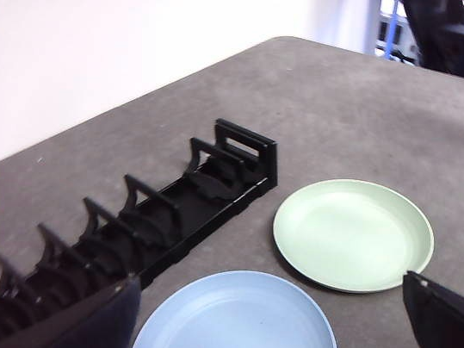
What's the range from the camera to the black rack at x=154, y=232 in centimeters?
approx. 50.7 centimeters

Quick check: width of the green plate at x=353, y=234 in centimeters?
approx. 20.2 centimeters

